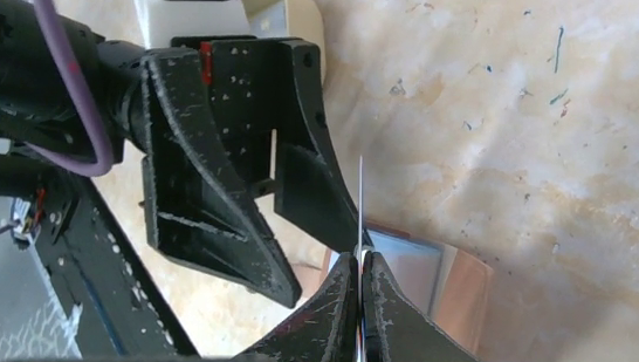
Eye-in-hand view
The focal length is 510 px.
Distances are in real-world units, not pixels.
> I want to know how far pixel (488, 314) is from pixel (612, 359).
~6.4 cm
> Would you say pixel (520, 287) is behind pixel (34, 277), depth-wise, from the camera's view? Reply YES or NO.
NO
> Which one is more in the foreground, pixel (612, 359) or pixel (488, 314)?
Pixel (612, 359)
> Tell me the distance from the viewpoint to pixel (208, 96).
~24.9 cm
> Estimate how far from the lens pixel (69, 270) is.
~57.8 cm
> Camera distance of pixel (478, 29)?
~28.8 cm
